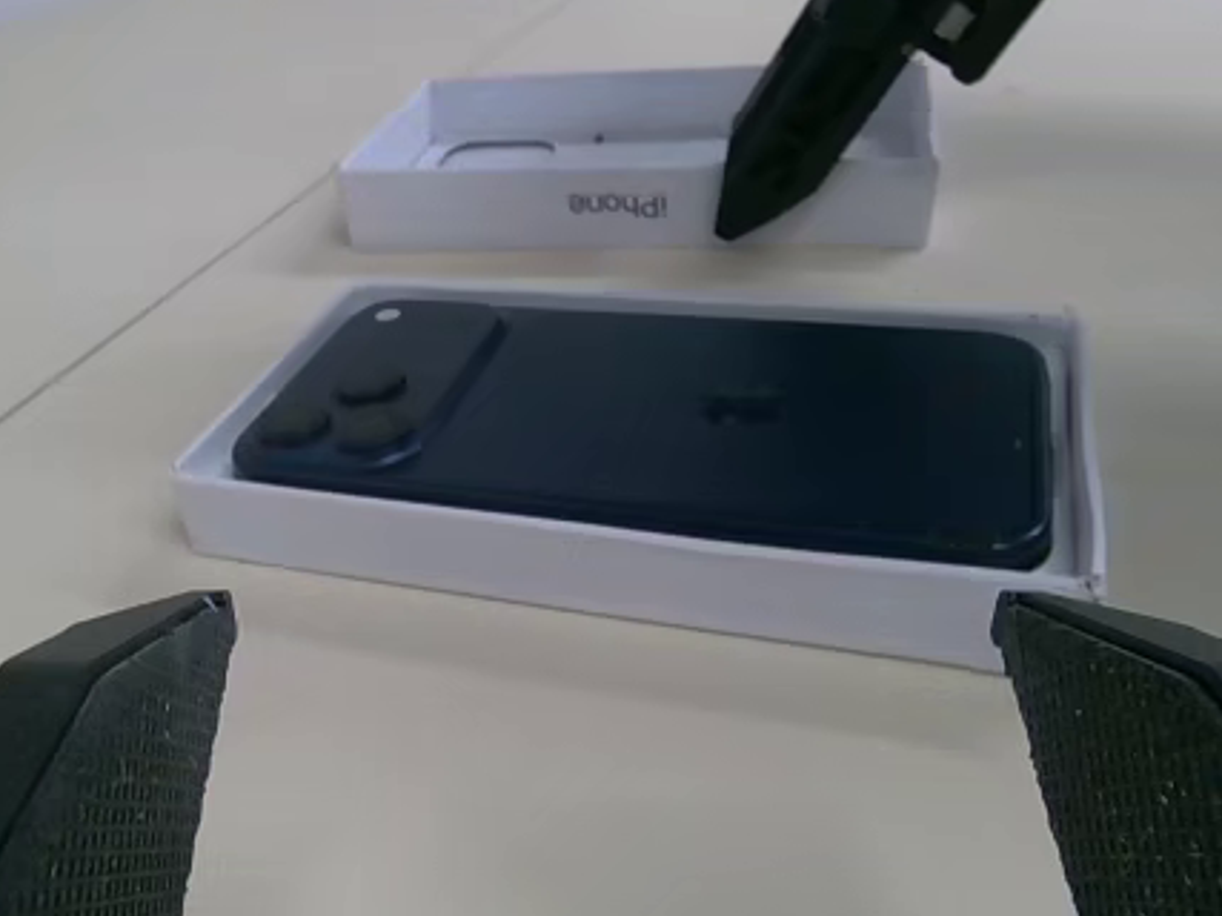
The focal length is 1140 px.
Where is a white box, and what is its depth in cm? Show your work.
Location: (599, 568)
Edge pixels: (185, 455), (1100, 496)
Size in pixels = √((1100 - 185)² + (496 - 455)²) = 916 px
True size ≈ 17.9 cm
Distance from the camera = focal length × true size / size in pixels = 1140 × 17.9 / 916 = 22.3 cm
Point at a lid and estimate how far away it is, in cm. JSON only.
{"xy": [570, 196], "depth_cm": 33.7}
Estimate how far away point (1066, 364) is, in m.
0.24
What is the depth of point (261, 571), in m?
0.24
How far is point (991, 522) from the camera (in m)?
0.19
